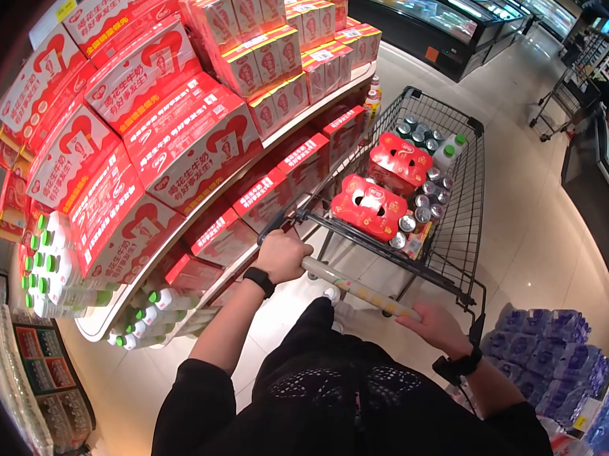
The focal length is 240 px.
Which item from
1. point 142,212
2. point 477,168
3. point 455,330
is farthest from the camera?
point 477,168

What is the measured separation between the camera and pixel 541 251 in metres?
1.520

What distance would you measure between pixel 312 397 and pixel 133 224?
48.2 cm

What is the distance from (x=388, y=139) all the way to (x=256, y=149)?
434mm

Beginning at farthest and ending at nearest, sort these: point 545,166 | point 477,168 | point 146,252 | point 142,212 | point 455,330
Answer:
1. point 545,166
2. point 477,168
3. point 146,252
4. point 142,212
5. point 455,330

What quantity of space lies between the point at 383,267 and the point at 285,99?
118.9cm

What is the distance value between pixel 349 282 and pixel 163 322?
31.06 inches

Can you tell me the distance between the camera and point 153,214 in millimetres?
467

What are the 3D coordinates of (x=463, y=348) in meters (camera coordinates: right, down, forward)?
(0.274, 0.211, 0.315)

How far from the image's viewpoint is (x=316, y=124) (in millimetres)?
768

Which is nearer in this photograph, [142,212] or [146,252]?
[142,212]

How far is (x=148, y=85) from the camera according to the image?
417 millimetres

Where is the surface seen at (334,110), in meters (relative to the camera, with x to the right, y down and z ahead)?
(0.096, -0.423, 0.788)

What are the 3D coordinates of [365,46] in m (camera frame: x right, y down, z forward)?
(0.174, -0.593, 0.598)

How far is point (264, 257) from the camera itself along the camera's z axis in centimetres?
42.8

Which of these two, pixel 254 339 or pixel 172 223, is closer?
pixel 172 223

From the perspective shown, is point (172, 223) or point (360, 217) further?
point (360, 217)

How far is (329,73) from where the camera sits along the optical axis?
0.573 meters

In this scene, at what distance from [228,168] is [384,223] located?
1.431 ft

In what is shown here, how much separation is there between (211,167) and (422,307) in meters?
0.539

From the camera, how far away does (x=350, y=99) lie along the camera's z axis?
817mm

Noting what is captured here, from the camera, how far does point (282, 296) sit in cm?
142.9

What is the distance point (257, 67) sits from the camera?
42.3cm
